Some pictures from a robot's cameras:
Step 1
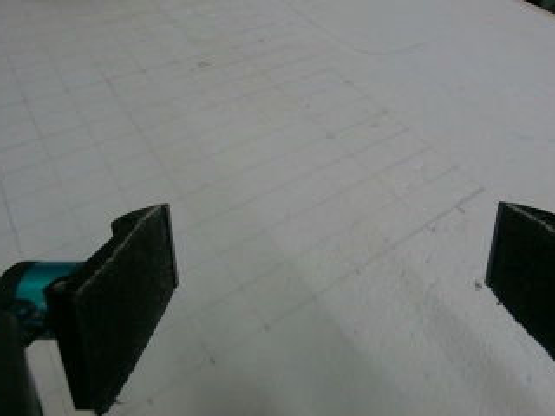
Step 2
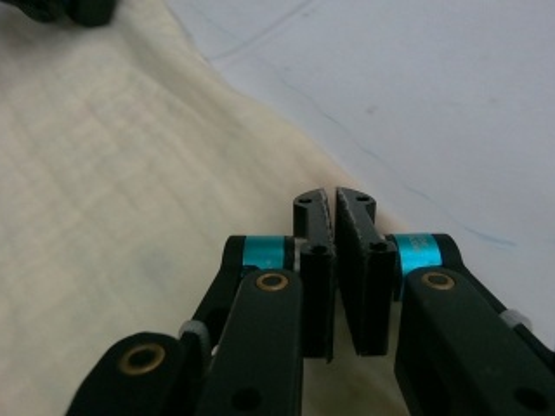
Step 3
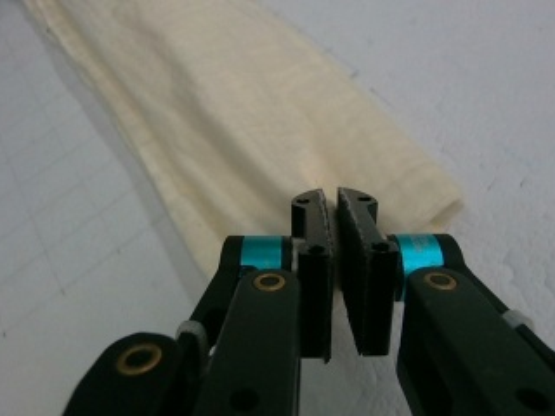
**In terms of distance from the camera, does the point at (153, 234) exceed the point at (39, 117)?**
No.

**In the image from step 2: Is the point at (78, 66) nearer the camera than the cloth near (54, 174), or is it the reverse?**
The cloth near (54, 174).

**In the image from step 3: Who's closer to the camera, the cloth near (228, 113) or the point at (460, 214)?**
The point at (460, 214).

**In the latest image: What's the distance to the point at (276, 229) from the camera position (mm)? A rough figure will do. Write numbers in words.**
One hundred sixteen millimetres.

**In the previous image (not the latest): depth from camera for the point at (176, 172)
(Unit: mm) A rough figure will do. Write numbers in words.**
One hundred thirty-four millimetres.

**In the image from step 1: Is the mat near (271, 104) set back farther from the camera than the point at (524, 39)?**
No.

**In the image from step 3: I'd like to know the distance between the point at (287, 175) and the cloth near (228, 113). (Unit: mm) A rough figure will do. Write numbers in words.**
Forty-eight millimetres.

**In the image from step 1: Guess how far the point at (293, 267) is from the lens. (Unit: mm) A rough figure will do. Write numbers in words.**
One hundred sixty-seven millimetres.

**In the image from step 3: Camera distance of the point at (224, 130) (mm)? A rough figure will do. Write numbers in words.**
One hundred forty-five millimetres.

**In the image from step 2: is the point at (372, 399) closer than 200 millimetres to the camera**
Yes.

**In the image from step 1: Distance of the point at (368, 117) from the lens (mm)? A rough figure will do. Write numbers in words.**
Two hundred forty millimetres.

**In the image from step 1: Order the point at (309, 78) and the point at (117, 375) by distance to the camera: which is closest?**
The point at (117, 375).

